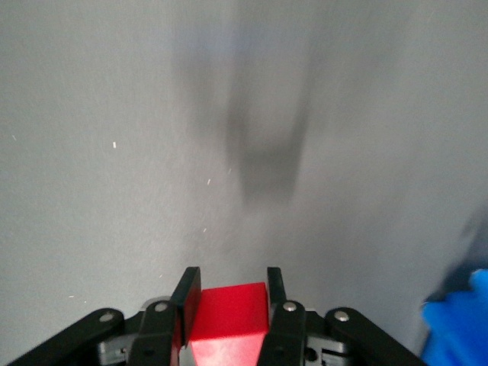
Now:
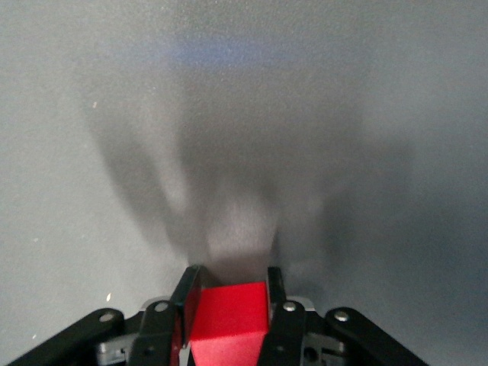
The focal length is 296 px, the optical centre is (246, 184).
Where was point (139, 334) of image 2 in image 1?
on the gripper
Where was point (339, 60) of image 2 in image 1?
hidden
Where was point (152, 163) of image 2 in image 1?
hidden
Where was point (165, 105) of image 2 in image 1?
hidden
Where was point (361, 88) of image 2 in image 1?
hidden
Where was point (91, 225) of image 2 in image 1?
hidden
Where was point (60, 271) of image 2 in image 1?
hidden
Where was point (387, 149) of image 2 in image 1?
hidden
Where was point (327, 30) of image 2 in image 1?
hidden
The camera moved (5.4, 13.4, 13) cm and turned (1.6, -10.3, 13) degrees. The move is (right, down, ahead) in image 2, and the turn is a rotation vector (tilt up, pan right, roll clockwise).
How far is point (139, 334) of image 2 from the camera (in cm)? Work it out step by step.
Same point in image 1: it moves with the camera, so can't triangulate
Depth ≈ 9.7 cm
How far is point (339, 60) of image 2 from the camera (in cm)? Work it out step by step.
Same point in image 1: hidden, so can't triangulate
Depth ≈ 12.1 cm
